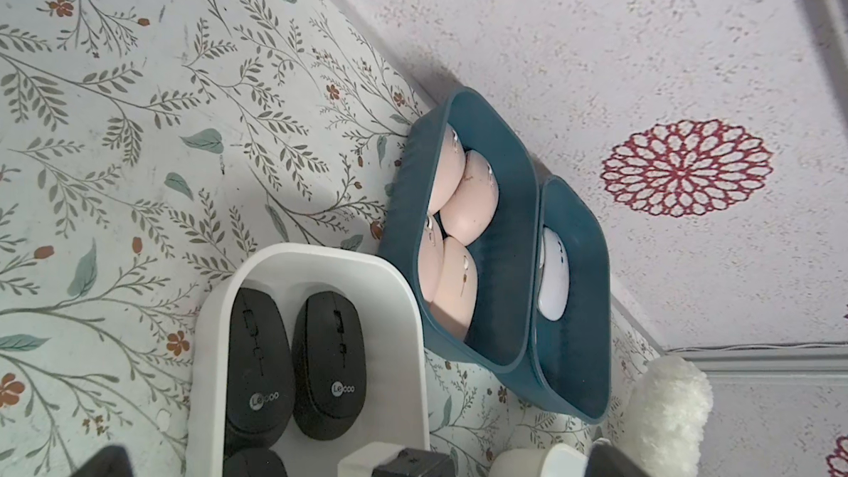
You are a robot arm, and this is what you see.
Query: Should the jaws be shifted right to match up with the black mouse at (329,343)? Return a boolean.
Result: false
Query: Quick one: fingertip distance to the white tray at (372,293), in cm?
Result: about 28.0 centimetres
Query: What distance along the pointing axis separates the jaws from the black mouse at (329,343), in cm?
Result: about 20.3 centimetres
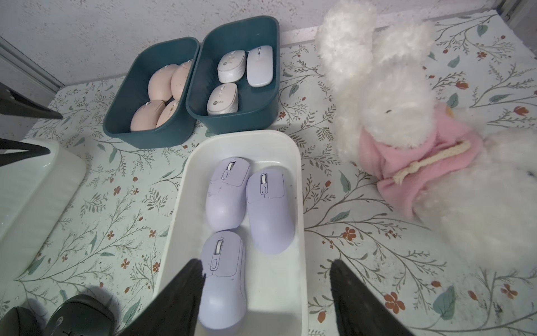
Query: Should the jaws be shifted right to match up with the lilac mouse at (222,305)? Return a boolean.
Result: false
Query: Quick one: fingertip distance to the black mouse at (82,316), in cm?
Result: about 31.8 centimetres
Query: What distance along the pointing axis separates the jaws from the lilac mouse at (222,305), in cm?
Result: about 5.9 centimetres
